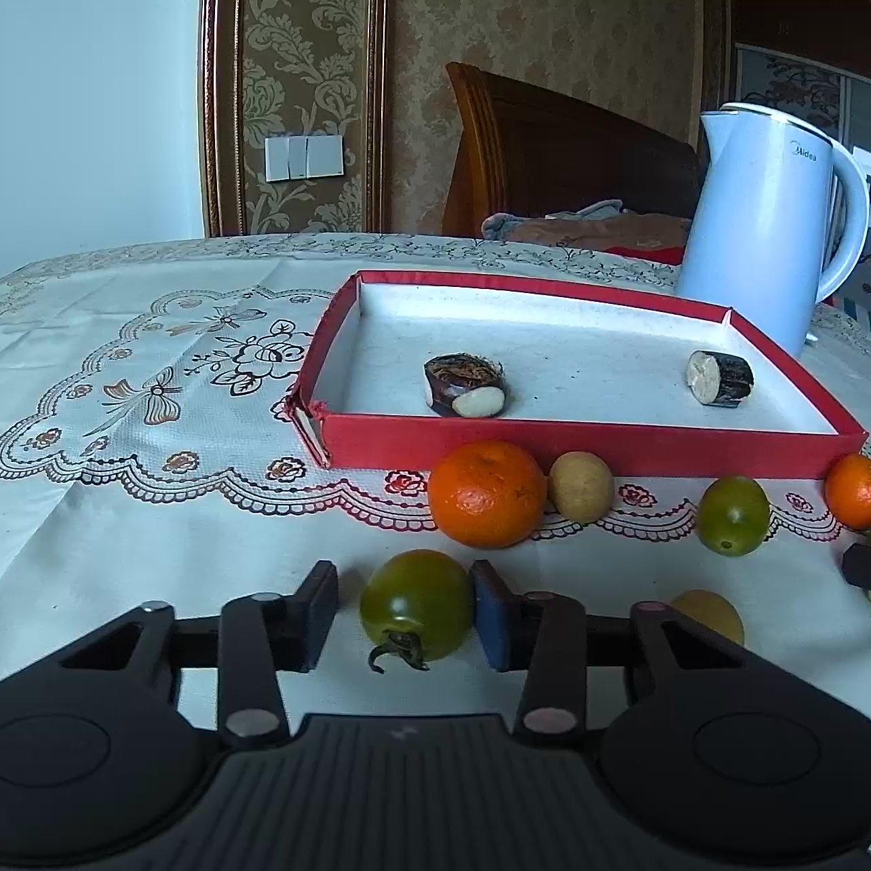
(1) Teleop here, how wide is the small orange seen at (488, 491) so I can set the jaws?
Solution: 4.3 centimeters
(2) Tell me how far into the scene the green fruit seen at (733, 509) sits, measured from the camera.
Solution: 17.3 centimeters
(3) Find the distance between the small orange seen at (488, 491) and the camera.
Solution: 17.5 centimeters
